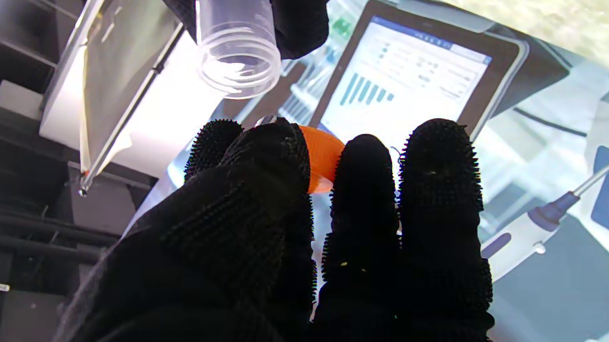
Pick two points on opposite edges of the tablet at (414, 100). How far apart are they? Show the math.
Real size ~ 27.8 cm
Opposite edges: (401, 149), (438, 21)
Size in pixels = sqrt((438 - 401)**2 + (149 - 21)**2) = 133 px
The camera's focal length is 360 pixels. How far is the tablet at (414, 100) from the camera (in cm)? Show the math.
Distance = focal length * real size / size in pixels = 360 * 27.8 / 133 = 75.2 cm
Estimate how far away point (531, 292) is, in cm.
51.2
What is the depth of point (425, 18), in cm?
75.0
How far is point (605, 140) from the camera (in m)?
0.503
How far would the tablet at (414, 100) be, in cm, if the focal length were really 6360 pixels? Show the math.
Distance = focal length * real size / size in pixels = 6360 * 27.8 / 133 = 1329.4 cm
